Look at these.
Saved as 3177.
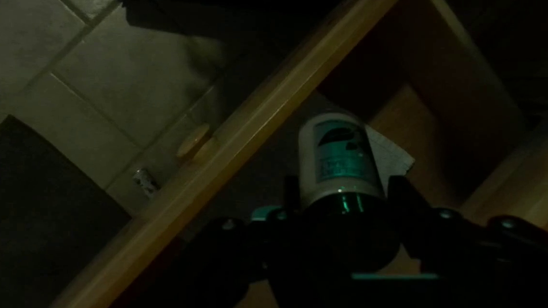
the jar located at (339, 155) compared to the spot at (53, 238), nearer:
jar located at (339, 155)
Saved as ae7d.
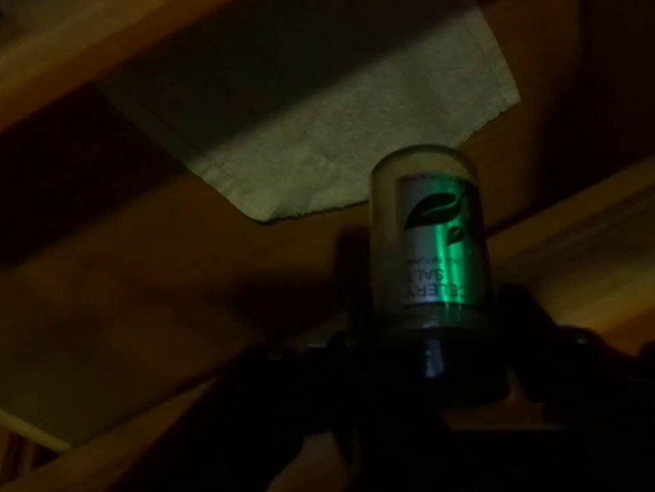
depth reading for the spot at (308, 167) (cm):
38.6
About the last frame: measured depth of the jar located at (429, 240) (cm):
15.3
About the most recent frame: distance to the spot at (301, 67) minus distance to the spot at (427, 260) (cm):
19.4
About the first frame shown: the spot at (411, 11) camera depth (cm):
32.6
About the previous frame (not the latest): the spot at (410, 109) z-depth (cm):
44.4
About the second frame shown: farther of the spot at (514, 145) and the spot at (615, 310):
spot at (514, 145)
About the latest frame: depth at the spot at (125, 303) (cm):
42.5
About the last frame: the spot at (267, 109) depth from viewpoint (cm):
35.5
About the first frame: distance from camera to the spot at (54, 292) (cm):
97.9
